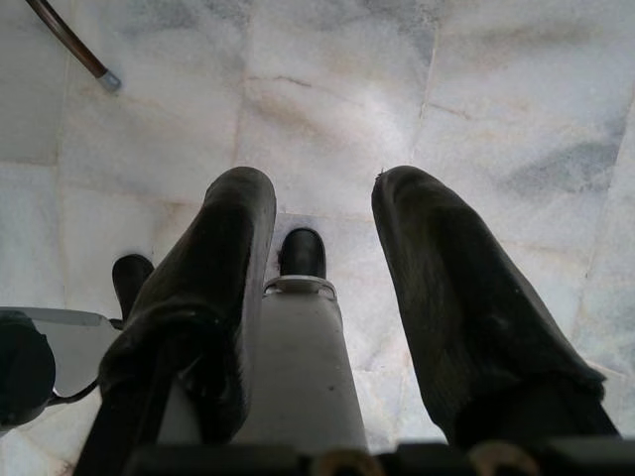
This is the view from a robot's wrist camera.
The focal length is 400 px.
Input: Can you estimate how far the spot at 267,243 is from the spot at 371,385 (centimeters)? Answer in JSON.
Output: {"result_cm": 61.5}
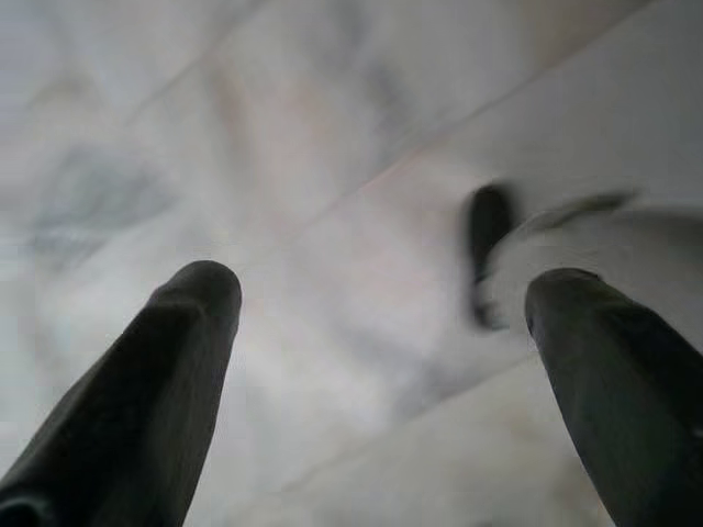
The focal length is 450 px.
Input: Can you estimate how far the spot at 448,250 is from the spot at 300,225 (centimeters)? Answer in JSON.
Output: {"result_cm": 22.5}
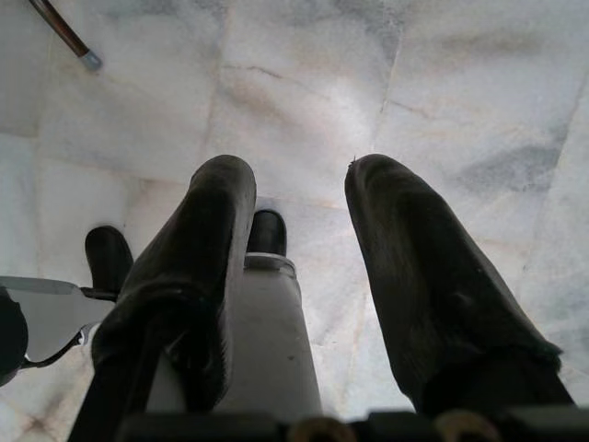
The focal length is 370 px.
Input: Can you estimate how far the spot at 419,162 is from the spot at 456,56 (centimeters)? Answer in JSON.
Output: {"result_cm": 18.5}
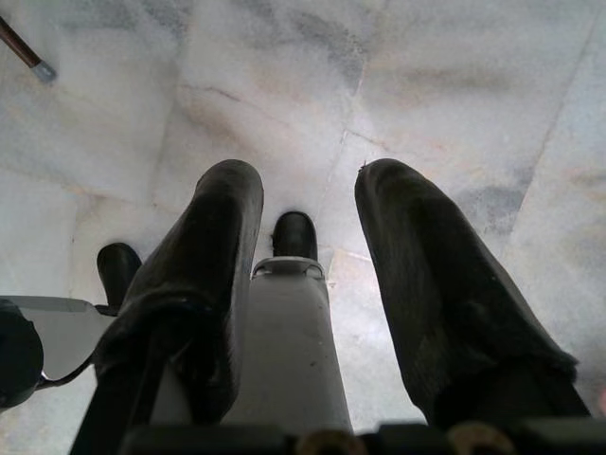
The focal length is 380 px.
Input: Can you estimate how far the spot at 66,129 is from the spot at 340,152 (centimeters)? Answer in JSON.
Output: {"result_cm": 45.0}
